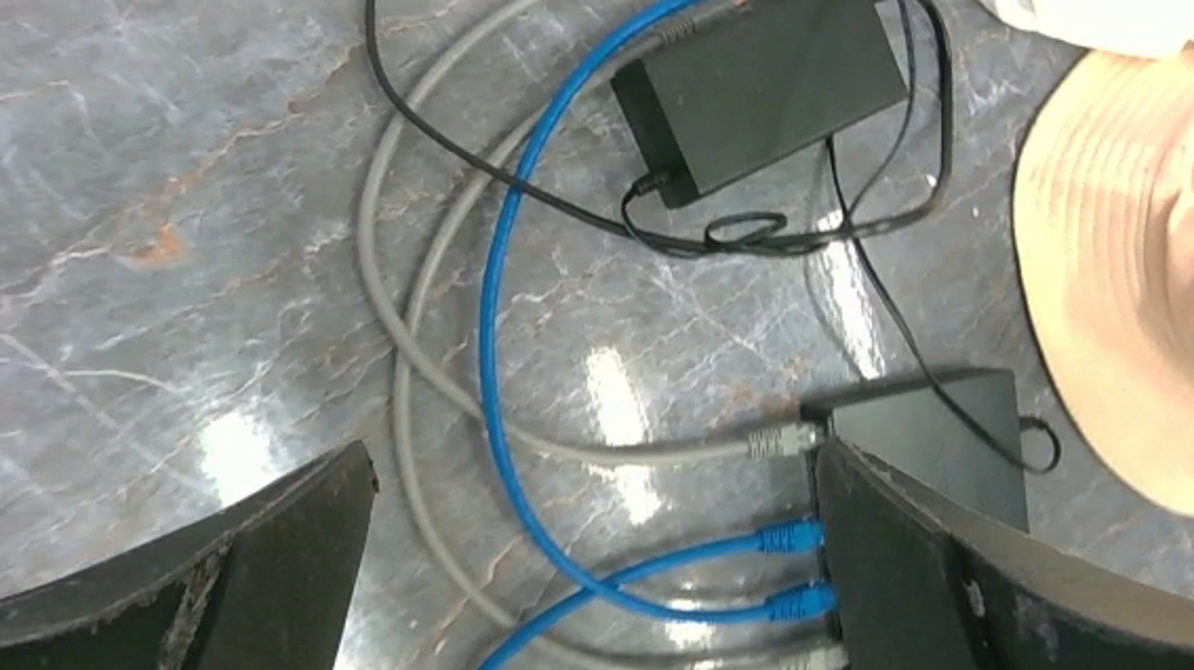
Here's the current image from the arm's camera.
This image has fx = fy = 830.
Taking its longest dimension, the small black power brick near (x=792, y=68) measures about 11 cm.
